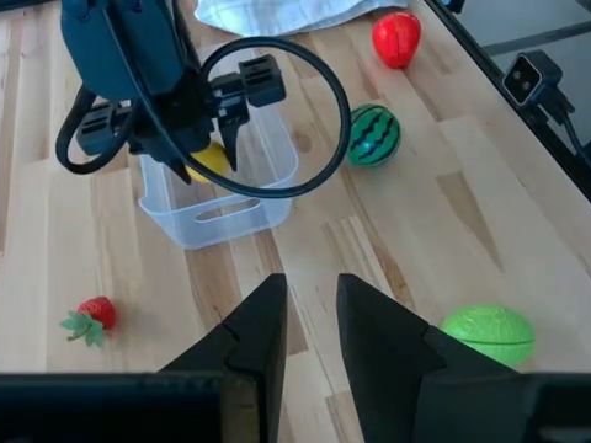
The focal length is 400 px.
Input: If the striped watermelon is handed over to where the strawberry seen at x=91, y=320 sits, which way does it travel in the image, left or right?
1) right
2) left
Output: 2)
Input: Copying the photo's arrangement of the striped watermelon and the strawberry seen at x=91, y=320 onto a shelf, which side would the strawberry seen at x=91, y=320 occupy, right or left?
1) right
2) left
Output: 2)
